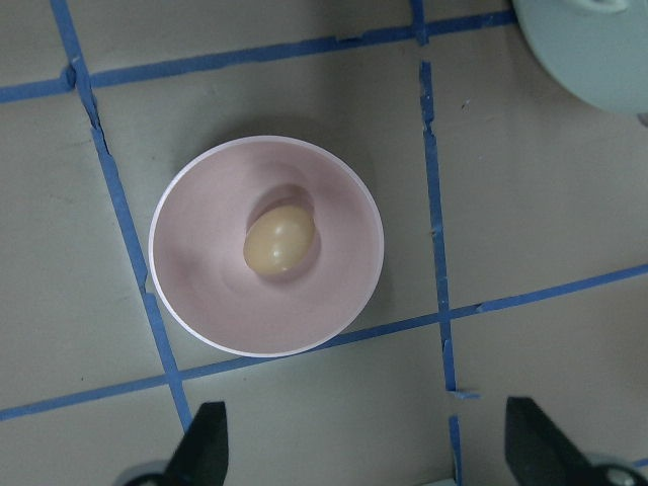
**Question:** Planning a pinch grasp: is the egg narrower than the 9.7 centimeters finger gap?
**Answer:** yes

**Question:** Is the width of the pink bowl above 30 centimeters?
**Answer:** no

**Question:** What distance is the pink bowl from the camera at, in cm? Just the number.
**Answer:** 35.3

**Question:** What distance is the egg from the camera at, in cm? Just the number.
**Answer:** 32.8

